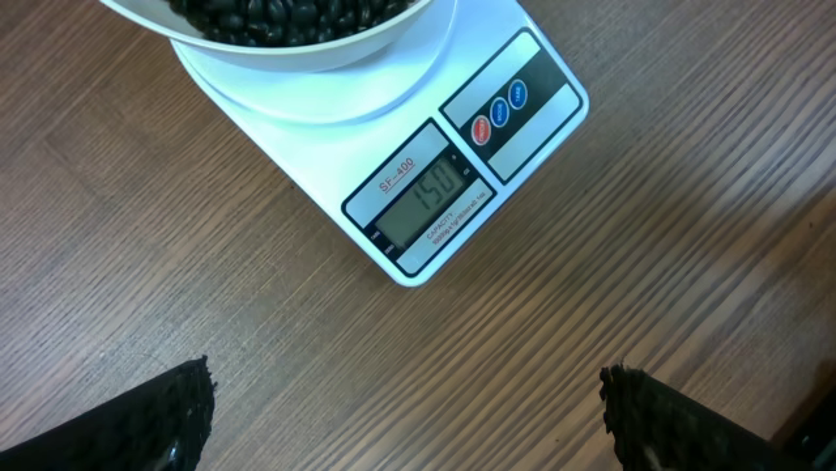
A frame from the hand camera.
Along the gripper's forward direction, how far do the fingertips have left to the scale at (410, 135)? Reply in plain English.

Along the tool axis, the scale sits beyond the tool tip by 15.1 cm.

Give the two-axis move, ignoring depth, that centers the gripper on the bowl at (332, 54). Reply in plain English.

To point right at the bowl, I need to shift 2.9 cm to the left and 6.5 cm up.

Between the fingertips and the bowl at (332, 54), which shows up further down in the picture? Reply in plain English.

In the picture, the fingertips appear further down.

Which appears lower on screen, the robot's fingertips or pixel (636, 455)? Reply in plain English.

Pixel (636, 455) is lower in the picture.

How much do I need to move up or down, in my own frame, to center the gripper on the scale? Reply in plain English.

The vertical component of the scale's offset from the gripper axis, in the wrist image, is 2.2 cm up.

